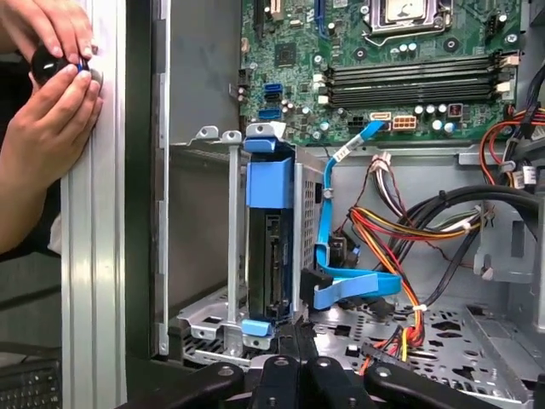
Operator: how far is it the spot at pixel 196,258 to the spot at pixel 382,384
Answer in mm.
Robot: 195 millimeters.
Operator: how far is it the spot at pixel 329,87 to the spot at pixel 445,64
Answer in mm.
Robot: 98 millimeters.
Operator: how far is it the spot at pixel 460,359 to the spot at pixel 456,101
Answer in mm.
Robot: 203 millimeters.
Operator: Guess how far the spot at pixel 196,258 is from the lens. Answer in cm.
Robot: 27.4 centimeters.
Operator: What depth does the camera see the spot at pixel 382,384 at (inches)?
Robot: 4.1 inches.
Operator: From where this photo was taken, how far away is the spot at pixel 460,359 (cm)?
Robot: 20.9 centimeters.
